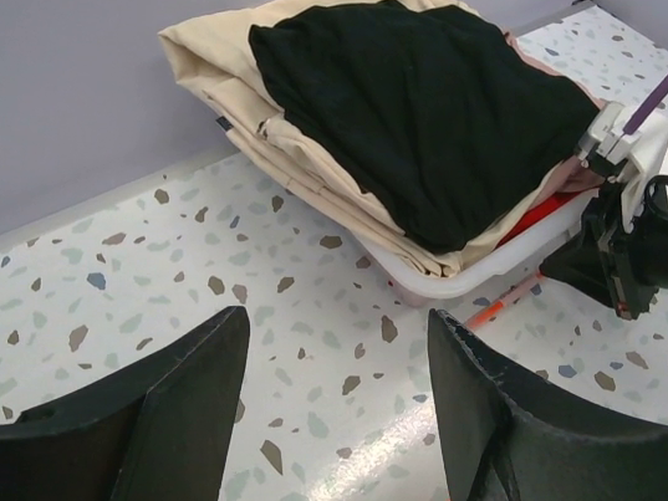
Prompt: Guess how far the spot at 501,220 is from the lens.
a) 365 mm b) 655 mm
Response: a)

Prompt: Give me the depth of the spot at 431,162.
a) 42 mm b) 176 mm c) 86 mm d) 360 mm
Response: d)

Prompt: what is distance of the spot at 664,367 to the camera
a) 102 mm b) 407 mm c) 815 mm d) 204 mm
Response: b)

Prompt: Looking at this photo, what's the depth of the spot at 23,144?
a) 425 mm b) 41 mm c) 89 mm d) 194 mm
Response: a)

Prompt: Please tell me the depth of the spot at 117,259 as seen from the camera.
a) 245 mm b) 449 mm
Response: b)

